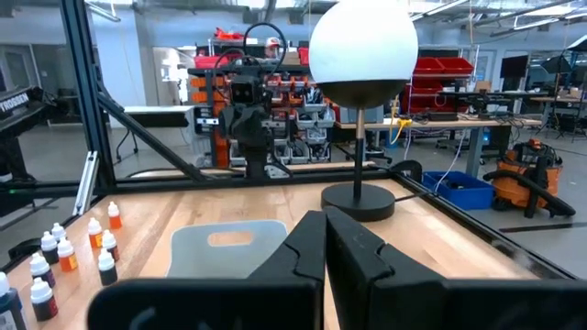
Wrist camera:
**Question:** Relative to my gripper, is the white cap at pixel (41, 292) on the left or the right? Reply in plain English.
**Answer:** Horizontally, the white cap at pixel (41, 292) is offset from the gripper to the left.

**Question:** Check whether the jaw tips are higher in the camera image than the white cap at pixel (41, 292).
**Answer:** Yes.

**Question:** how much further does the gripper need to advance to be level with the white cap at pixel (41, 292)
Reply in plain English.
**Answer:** The along-axis distance from the fingertips to the white cap at pixel (41, 292) works out to 16 centimeters.

